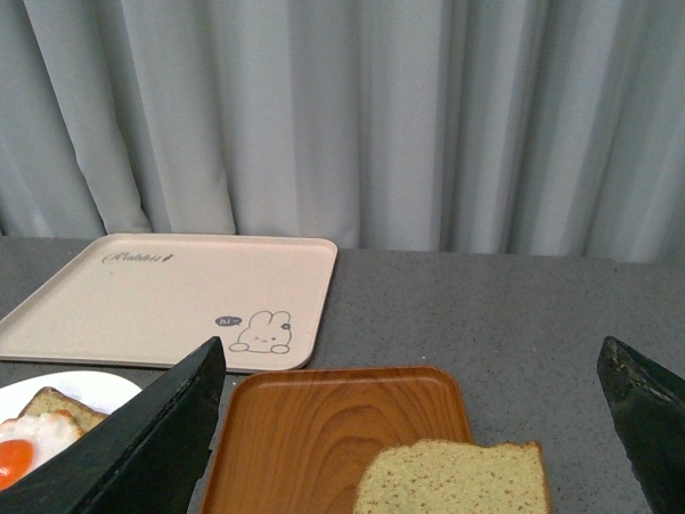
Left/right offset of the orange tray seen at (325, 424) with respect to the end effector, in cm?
left: 4.6
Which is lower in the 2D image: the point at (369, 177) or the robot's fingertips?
the robot's fingertips
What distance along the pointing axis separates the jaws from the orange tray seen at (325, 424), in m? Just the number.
0.204
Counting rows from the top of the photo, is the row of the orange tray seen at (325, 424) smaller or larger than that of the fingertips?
larger
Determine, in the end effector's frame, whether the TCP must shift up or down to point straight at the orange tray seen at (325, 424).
down
